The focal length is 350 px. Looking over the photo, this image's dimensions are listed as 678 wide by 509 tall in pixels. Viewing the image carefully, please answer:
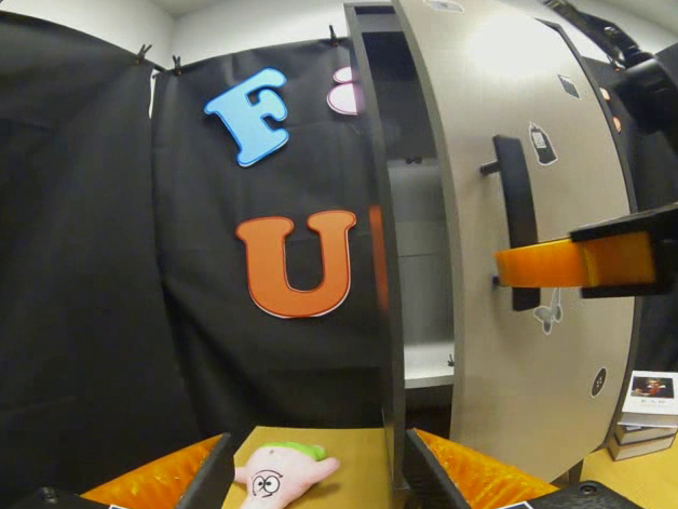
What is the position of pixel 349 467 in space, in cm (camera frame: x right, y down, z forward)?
(2.8, 50.9, 60.3)

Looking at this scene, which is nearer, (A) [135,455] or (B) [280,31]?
(A) [135,455]

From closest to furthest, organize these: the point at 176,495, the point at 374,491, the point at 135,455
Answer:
the point at 176,495 < the point at 374,491 < the point at 135,455

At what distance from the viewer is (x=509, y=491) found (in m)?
0.076

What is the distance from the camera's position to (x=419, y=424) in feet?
1.950

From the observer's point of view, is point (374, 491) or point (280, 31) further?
point (280, 31)

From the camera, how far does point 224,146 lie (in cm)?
89.1

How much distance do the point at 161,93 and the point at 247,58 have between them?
30.1cm

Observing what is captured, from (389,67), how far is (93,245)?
2.528 ft

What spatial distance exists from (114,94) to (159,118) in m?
0.187

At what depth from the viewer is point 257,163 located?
2.894ft

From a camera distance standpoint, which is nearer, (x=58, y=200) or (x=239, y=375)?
(x=58, y=200)

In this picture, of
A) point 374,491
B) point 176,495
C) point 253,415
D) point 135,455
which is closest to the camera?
point 176,495

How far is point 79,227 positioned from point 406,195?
724 millimetres

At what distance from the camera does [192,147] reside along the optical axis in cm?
89.0

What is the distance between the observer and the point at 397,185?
655 mm

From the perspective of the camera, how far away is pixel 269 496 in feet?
1.419

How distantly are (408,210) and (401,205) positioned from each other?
1.7cm

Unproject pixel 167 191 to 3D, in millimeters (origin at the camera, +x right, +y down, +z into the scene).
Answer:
(-473, -210, 870)

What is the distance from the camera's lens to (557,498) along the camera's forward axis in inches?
2.31

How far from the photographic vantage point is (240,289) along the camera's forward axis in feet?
2.779

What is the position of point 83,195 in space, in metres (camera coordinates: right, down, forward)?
(-0.595, -0.178, 0.643)

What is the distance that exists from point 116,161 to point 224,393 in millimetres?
777
